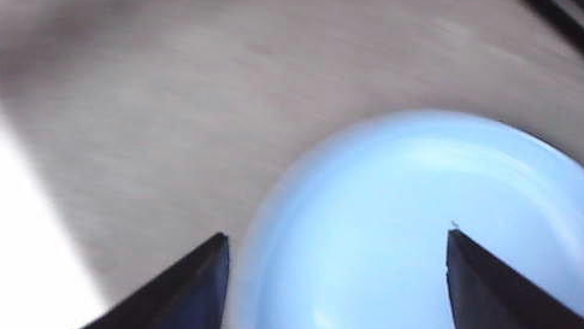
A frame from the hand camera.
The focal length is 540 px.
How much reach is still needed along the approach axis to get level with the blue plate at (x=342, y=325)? 12.3 centimeters
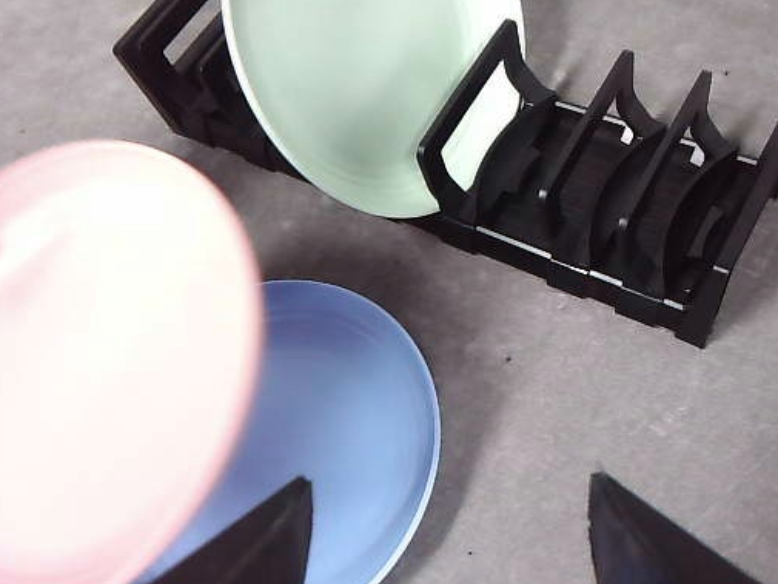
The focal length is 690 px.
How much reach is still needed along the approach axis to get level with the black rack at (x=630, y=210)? 22.4 centimeters
